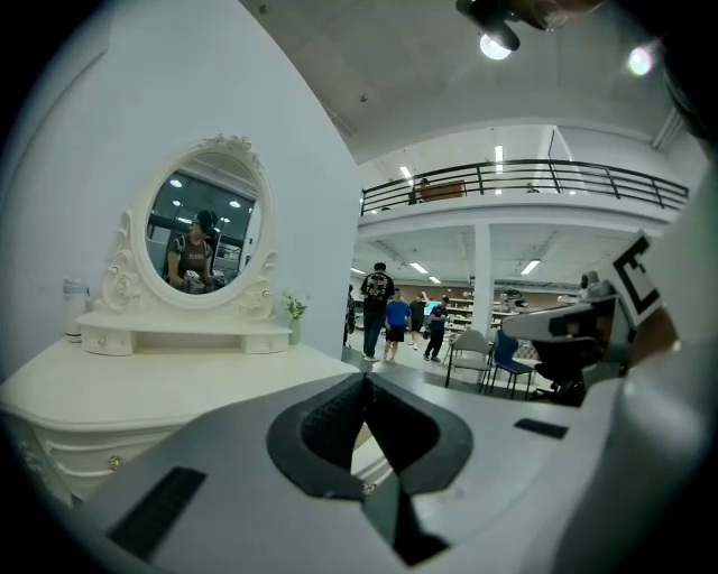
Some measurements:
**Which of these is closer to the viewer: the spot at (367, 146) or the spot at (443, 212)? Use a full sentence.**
Of the spot at (367, 146) and the spot at (443, 212), nearest the camera position is the spot at (443, 212).

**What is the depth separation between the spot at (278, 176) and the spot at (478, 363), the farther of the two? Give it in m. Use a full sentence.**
Taking the spot at (278, 176) as the reference, the spot at (478, 363) is farther away by 0.94 m.

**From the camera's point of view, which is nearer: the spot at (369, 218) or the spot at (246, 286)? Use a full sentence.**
Of the spot at (369, 218) and the spot at (246, 286), nearest the camera position is the spot at (246, 286).

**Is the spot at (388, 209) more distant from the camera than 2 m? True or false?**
true

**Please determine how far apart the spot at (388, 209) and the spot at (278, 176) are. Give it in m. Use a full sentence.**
distance from the spot at (388, 209) to the spot at (278, 176) is roughly 3.23 m

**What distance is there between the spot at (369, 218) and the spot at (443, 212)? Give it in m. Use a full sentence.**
A string stretched from the spot at (369, 218) to the spot at (443, 212) would measure 1.53 m.

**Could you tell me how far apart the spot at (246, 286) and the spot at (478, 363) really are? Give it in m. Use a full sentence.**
Taking depth into account, the spot at (246, 286) and the spot at (478, 363) are 2.27 m apart.

